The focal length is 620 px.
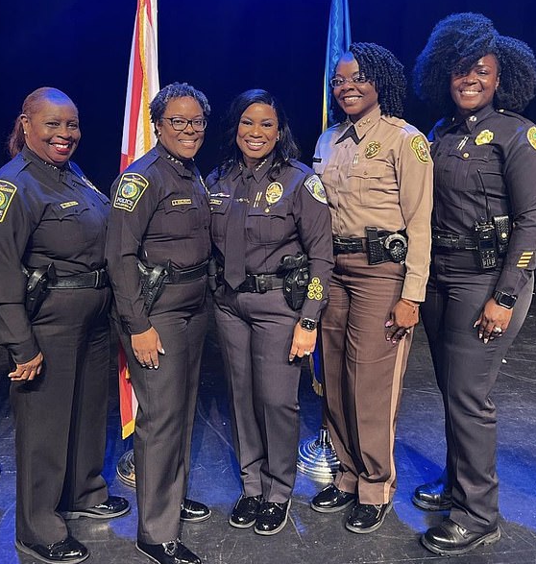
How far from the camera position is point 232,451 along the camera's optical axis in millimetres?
2988

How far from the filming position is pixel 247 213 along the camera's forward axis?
7.03 ft

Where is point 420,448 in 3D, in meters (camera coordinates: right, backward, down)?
(0.74, -3.01, 0.81)

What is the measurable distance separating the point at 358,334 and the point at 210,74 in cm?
440

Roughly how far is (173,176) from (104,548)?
4.37 feet

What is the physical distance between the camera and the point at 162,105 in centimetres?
205

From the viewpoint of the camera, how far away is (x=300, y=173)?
2192mm

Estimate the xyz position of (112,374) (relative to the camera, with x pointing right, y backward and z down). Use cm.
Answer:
(-100, -398, 59)

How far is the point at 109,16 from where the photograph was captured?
567 centimetres

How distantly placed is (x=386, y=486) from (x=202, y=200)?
129 cm

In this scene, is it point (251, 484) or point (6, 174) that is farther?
point (251, 484)

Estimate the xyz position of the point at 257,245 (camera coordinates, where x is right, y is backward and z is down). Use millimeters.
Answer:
(-35, -2144, -127)

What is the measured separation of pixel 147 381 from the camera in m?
2.04

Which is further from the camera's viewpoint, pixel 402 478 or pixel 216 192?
pixel 402 478

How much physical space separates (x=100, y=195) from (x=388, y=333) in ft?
3.86

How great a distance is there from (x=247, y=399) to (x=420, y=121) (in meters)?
4.96

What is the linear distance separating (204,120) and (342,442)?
4.54 feet

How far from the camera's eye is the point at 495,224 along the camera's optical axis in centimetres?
211

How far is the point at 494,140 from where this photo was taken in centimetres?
210

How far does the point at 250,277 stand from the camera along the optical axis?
2162 mm

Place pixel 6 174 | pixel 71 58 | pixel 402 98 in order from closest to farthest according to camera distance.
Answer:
1. pixel 6 174
2. pixel 402 98
3. pixel 71 58

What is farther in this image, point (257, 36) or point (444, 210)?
point (257, 36)

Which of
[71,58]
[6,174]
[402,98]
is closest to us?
[6,174]
